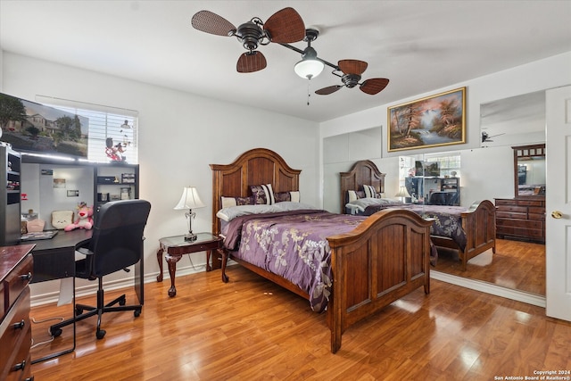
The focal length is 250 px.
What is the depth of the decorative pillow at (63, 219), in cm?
267.6
